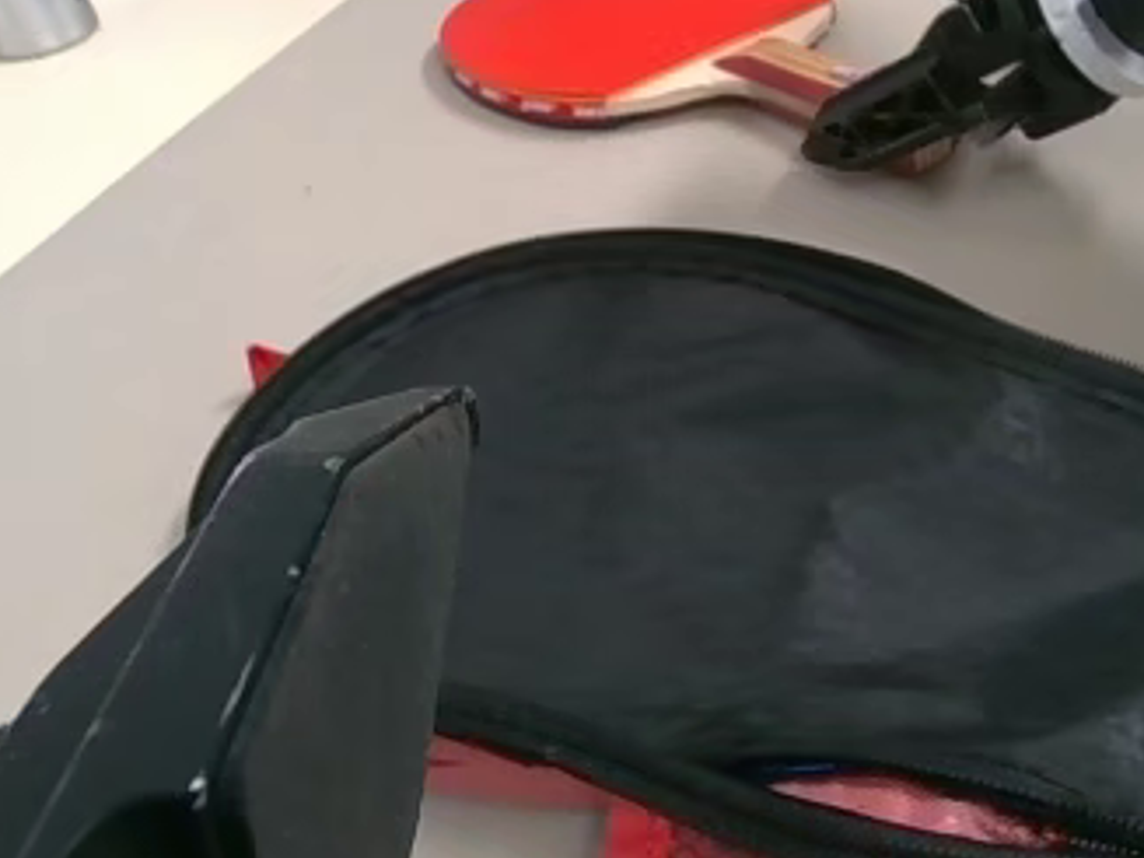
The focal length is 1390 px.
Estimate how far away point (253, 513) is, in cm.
7.3
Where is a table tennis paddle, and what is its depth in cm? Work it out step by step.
Position in the image: (645, 29)
Opposite edges: (442, 33), (823, 33)
Size in pixels = 823 - 442 = 381 px
Physical size: about 16.1 cm
Distance = focal length * physical size / size in pixels = 1390 * 16.1 / 381 = 58.7 cm
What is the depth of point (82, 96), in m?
0.599
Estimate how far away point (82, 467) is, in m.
0.374
